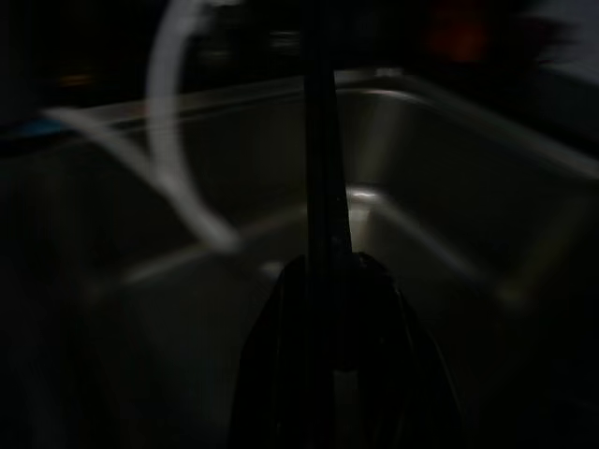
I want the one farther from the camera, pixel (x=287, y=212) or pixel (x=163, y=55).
The farther one is pixel (x=287, y=212).
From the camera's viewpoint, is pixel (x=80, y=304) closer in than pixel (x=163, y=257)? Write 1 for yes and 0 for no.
1
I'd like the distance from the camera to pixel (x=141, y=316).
Approximately 42.1 cm.
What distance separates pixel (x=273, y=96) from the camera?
Roughly 46.0 cm.
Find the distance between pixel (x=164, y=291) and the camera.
Pixel (x=164, y=291) sits about 45.0 cm away.
